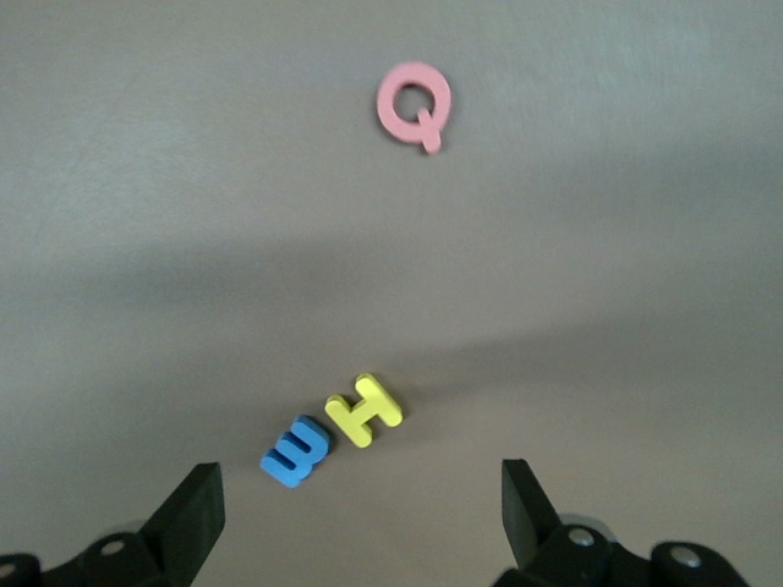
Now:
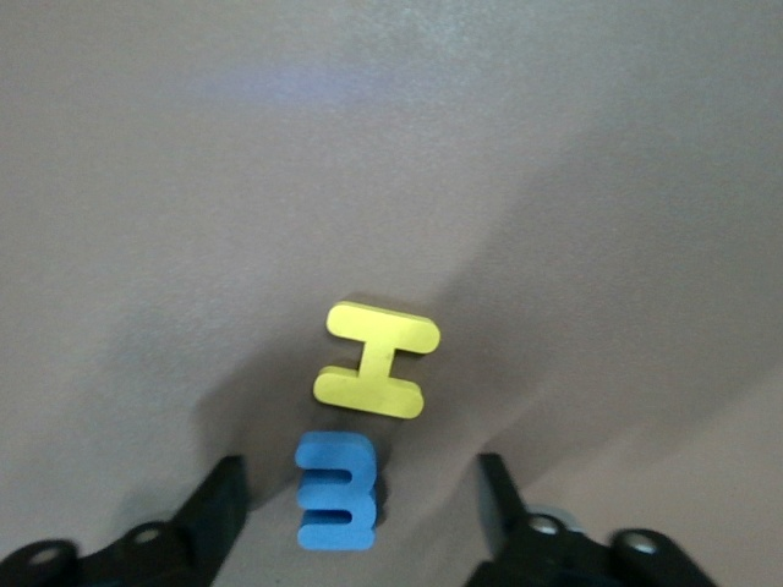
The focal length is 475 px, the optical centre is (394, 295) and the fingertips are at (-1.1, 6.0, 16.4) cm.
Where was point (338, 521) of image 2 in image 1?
[287, 466]
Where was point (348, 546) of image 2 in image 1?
[282, 480]
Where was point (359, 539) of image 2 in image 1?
[289, 481]
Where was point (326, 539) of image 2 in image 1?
[274, 470]
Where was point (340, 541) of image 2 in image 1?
[280, 475]
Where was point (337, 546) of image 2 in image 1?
[277, 476]
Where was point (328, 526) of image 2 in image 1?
[281, 465]
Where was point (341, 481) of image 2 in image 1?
[303, 449]
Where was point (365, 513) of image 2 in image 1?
[303, 471]
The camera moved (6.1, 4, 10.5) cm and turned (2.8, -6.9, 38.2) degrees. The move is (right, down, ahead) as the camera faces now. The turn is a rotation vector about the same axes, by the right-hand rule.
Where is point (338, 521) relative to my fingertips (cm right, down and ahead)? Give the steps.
In image 1: (287, 466)
Lens distortion: small
With the camera's turn undone = (287, 466) rotated by (-2.8, 6.9, -38.2) degrees = (477, 502)
Disparity in x = 477 - 338 = 139 px
Pixels from centre = 477 - 394 = 83 px
Depth = (focal length * move right - pixels from centre * move ahead) / disparity = (475 * 6.1 - 83 * 10.5) / 139 = (2897.5 - 871.5) / 139 = 2026 / 139 = 14.6 cm
Right of the camera = (x - centre x) * depth / focal length = (338 - 394) * 14.6 / 475 = -1.7 cm
Down from the camera = (y - centre y) * depth / focal length = (521 - 295) * 14.6 / 475 = 6.9 cm
Offset = (right, down, depth) - fingertips = (-1.7, 6.9, 14.6) - (-1.1, 6.0, 16.4) = (-0.6, 0.9, -1.8) cm
Between the fingers? yes
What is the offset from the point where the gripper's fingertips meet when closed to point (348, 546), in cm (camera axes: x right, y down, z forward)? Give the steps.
In image 1: (282, 480)
Lens distortion: small
With the camera's turn undone = (282, 480) rotated by (-2.8, 6.9, -38.2) degrees = (482, 517)
Disparity in x = 482 - 348 = 134 px
Pixels from centre = 482 - 394 = 88 px
Depth = (focal length * move right - pixels from centre * move ahead) / disparity = (475 * 6.1 - 88 * 10.5) / 134 = (2897.5 - 924) / 134 = 1973.5 / 134 = 14.7 cm
Right of the camera = (x - centre x) * depth / focal length = (348 - 394) * 14.7 / 475 = -1.4 cm
Down from the camera = (y - centre y) * depth / focal length = (546 - 295) * 14.7 / 475 = 7.8 cm
Offset = (right, down, depth) - fingertips = (-1.4, 7.8, 14.7) - (-1.1, 6.0, 16.4) = (-0.3, 1.8, -1.7) cm
Between the fingers? maybe
